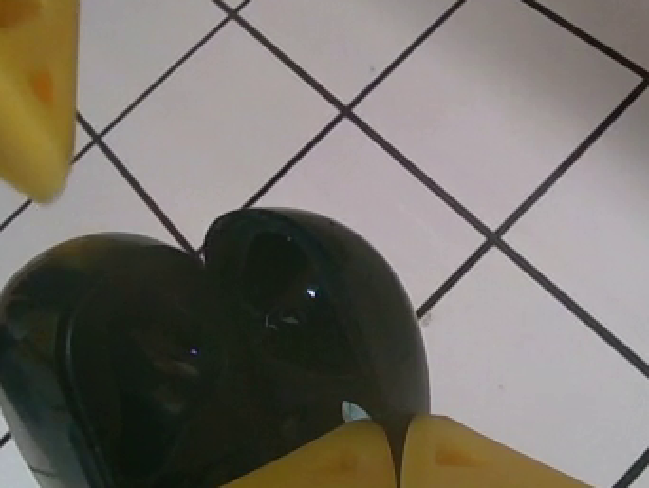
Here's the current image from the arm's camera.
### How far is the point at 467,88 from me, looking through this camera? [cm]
The point at 467,88 sits about 34.4 centimeters away.

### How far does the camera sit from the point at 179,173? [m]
Approximately 0.383 meters.

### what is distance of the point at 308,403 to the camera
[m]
Approximately 0.090 meters.

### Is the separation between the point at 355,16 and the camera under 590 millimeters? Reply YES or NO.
YES.

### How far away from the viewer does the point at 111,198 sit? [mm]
I'd say 392 millimeters.

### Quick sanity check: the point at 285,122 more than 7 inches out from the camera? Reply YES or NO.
YES.

